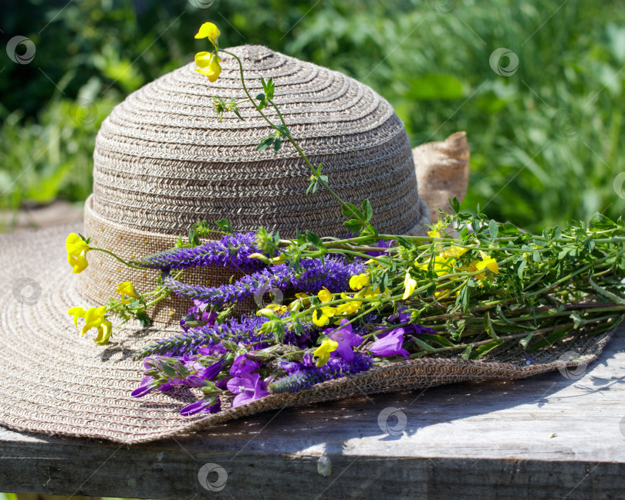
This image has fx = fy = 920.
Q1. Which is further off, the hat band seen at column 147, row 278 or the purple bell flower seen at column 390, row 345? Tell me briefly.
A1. The hat band.

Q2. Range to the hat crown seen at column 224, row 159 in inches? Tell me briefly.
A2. Roughly 18.9 inches from the viewpoint.

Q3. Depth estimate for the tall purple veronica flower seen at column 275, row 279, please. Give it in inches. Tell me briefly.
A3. Roughly 17.5 inches.

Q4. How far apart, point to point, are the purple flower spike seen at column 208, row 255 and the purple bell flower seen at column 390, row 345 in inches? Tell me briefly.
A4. Estimated: 3.9 inches.

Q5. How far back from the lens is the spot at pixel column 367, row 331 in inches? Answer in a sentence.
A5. It's roughly 17.9 inches from the lens.

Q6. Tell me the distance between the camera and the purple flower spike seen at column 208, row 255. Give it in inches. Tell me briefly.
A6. Roughly 17.8 inches from the viewpoint.

